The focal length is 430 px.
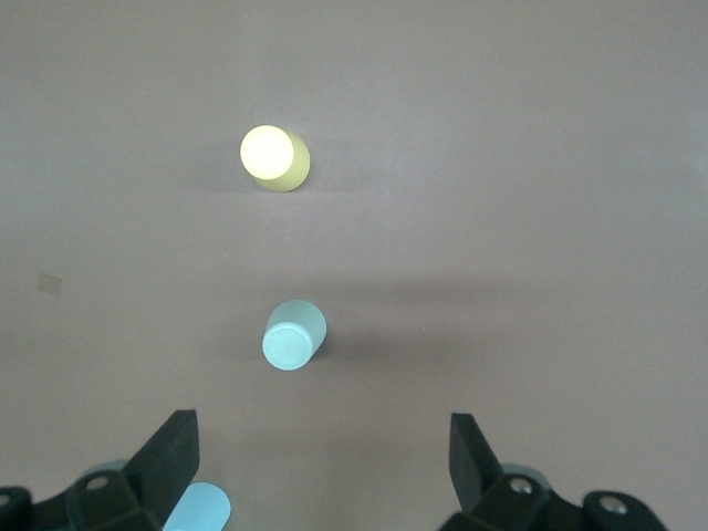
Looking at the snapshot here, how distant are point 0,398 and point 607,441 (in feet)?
2.73

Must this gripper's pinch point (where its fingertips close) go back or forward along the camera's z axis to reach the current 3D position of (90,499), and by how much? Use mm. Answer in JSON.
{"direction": "back", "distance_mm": 64}

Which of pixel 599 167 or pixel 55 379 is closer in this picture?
pixel 599 167

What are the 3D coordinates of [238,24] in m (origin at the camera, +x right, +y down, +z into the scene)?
(-0.143, -0.293, 0.514)

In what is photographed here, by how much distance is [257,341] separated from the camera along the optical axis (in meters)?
0.57

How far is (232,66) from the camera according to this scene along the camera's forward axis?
0.52 meters

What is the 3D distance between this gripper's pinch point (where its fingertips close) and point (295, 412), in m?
0.44

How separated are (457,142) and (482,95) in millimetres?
63

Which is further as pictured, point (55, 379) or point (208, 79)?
point (55, 379)

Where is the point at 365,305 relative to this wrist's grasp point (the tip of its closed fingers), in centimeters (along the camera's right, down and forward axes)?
(2.2, -0.9, 39.4)

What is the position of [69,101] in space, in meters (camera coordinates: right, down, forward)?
(-0.358, -0.207, 0.527)

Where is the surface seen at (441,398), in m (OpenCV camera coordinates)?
(0.114, 0.177, 0.573)

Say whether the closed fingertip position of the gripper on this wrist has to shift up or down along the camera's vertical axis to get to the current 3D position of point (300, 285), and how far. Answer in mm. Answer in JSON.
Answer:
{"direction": "up", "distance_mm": 35}

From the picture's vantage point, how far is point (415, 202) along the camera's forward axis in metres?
0.54

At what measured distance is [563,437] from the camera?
57.9 centimetres

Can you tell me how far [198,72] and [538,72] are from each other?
1.362 feet

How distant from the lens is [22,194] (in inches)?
21.37

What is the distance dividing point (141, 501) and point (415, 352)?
47.4cm

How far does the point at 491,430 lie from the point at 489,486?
0.52 m

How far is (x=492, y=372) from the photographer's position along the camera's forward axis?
0.57 m

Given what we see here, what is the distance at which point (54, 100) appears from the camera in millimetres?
527

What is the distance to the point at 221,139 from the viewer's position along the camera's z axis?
20.95 inches

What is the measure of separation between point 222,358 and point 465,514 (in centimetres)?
52.6

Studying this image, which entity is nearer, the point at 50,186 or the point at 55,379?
the point at 50,186

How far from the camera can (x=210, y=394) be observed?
57.6cm
